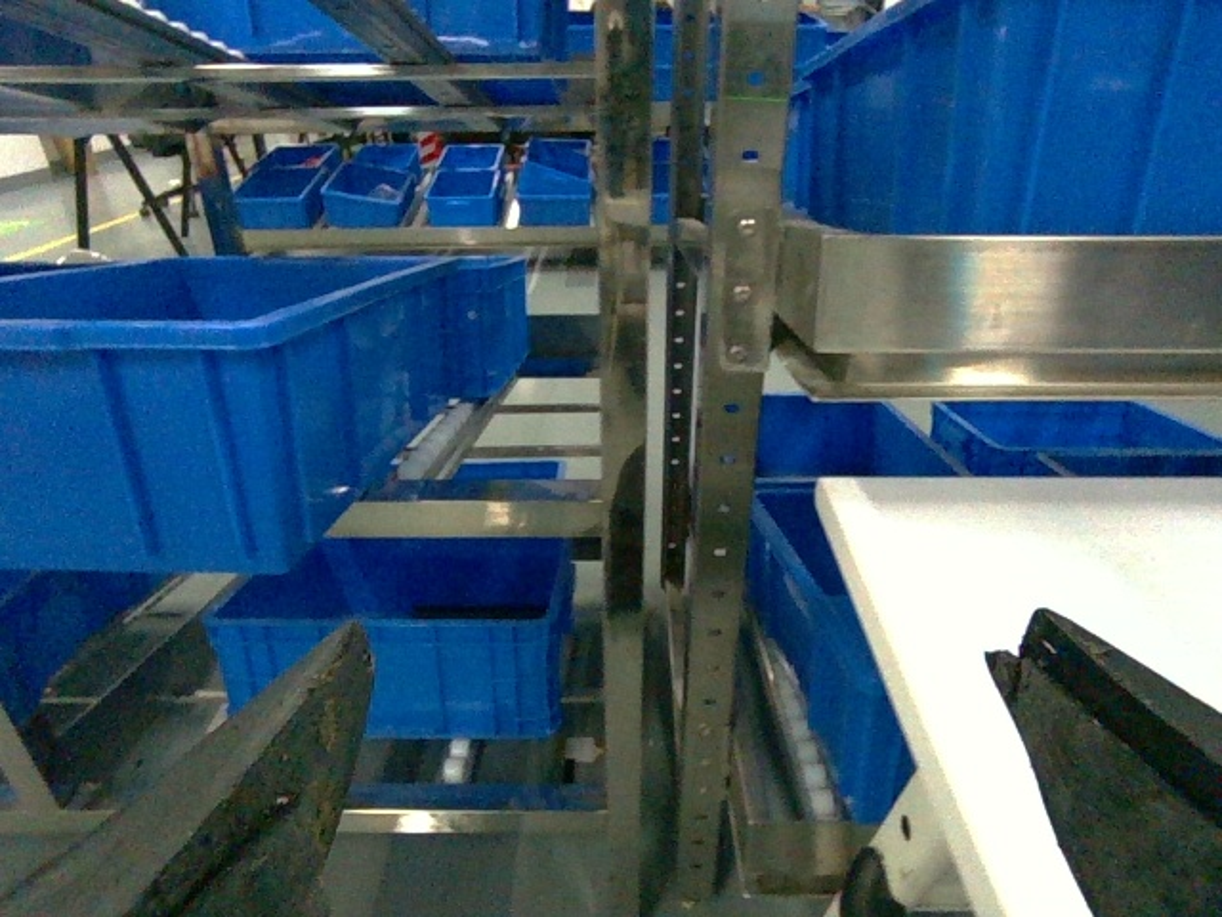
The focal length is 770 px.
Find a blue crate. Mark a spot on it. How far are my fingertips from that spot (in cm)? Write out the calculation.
Where the fingertips would meet: pixel (697, 651), depth ~ 10.0 cm
Blue crate: pixel (482, 682), depth ~ 93.5 cm
Forward = object depth - fingertip depth = 93.5 - 10.0 = 83.5 cm
Right of the fingertips ~ -18.9 cm
Down from the fingertips ~ 22.7 cm
Total distance = sqrt(forward**2 + right**2 + down**2) = sqrt(83.5**2 + (-18.9)**2 + 22.7**2) = 88.6 cm
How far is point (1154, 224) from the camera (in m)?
0.47
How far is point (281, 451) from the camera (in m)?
0.50
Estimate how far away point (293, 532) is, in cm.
51.8
